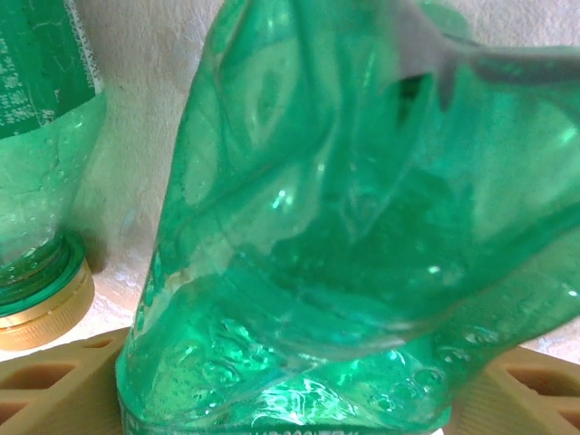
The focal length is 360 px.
**Could you work out the distance between pixel [275, 414] and the crumpled green bottle seen at [344, 227] in centimeters? Digits only.**
4.1

**Could you work out the distance between pixel [112, 226] and the gold cap seen at [35, 308] in centimeters? Digits only.**
2.8

**Could you work out the distance between pixel [202, 78] and pixel [494, 22] in centimeters? Digits only.**
6.2

**Could you work out the distance between pixel [507, 220] and pixel [320, 362] in centimeters? Digits only.**
4.9

